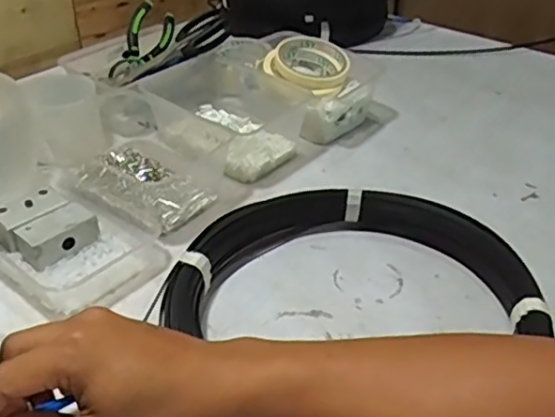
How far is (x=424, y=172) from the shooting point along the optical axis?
674 millimetres

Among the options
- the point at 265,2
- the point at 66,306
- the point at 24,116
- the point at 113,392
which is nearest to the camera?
the point at 113,392

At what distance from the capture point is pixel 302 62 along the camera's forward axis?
0.781 meters

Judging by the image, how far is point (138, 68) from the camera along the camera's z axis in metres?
0.774

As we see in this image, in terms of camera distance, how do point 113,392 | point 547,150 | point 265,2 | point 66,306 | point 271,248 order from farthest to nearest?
point 265,2 → point 547,150 → point 271,248 → point 66,306 → point 113,392

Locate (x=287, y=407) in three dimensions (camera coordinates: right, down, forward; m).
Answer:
(0.006, 0.107, 0.333)

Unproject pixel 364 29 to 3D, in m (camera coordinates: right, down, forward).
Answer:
(0.144, -0.294, 1.018)

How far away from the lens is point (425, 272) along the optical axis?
21.21 inches

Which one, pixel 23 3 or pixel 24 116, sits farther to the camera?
pixel 23 3

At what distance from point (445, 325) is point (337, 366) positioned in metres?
0.183

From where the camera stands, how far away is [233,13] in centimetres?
96.0

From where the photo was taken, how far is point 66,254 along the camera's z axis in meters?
0.552

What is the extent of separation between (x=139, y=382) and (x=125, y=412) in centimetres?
1.6

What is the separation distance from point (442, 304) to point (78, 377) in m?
0.298

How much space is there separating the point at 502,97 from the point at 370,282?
1.417ft

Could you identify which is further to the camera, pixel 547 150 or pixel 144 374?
pixel 547 150

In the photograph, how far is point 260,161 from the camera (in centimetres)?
65.9

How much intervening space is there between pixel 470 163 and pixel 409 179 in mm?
86

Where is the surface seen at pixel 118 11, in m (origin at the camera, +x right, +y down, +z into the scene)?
(-0.272, -0.337, 1.074)

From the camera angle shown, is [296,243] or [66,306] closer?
[66,306]

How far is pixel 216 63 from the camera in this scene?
0.762 m

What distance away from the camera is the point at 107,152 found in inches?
27.45

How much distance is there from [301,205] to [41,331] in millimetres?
282
